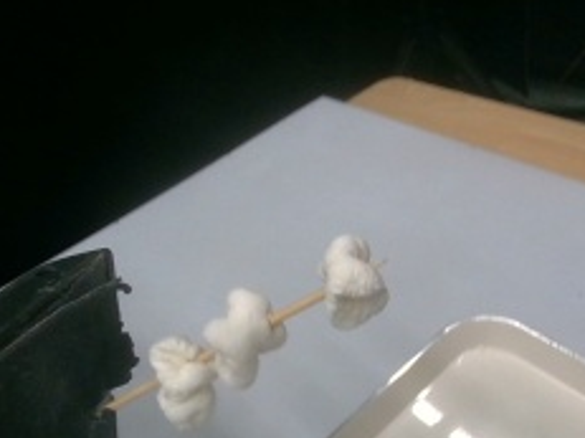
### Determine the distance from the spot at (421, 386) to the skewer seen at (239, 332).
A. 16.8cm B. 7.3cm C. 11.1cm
A.

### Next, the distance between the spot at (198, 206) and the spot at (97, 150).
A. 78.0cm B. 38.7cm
B.

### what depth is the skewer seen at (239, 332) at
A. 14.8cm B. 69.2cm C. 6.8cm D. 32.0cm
A.

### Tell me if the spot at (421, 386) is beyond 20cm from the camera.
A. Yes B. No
A.

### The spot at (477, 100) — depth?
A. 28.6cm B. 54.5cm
B.

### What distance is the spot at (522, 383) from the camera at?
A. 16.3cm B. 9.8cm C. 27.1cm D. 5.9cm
C.

